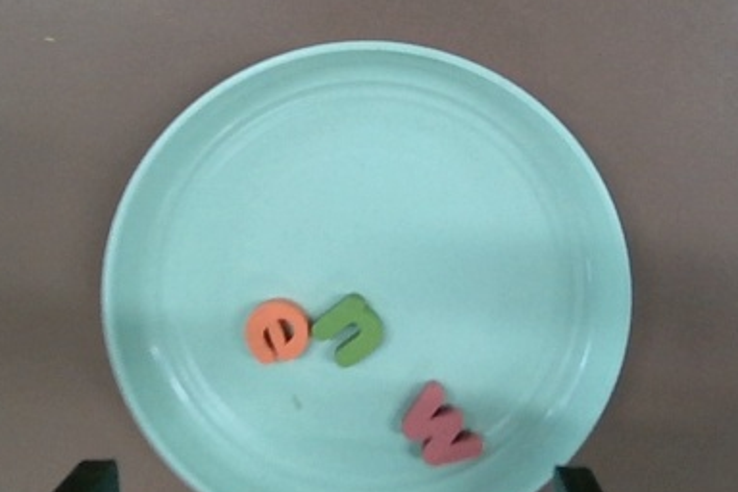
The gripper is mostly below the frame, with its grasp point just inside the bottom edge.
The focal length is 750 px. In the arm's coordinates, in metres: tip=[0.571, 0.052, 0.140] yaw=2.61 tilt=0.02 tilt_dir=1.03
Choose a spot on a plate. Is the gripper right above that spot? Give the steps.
Plate: at (348, 191)
Going straight down, the gripper lands at: (360, 315)
Offset right in the image ≈ -0.004 m
Offset up in the image ≈ 0.050 m
Image right, in the arm's axes = (cos(yaw), sin(yaw)) = (cos(2.61), sin(2.61)) = (-0.862, 0.507)
Image up, in the arm's axes = (-sin(yaw), cos(yaw)) = (-0.507, -0.862)
Move = offset right * image right + offset up * image up = -0.004 * (-0.862, 0.507) + 0.050 * (-0.507, -0.862) = (-0.022, -0.045) m
Target = tip + move = (0.571, 0.052) + (-0.022, -0.045) = (0.549, 0.007) m
Length of the move = sqrt((-0.022)^2 + (-0.045)^2) = 0.050 m
Lined up (within 0.02 m)? 0.050 >= 0.02, so no
